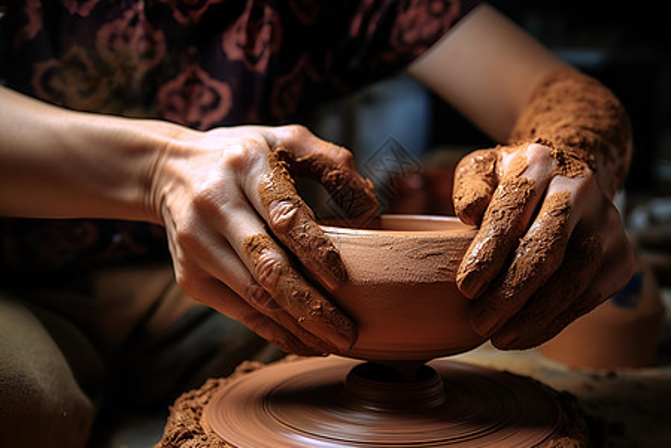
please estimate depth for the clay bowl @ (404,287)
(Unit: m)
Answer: 0.730m
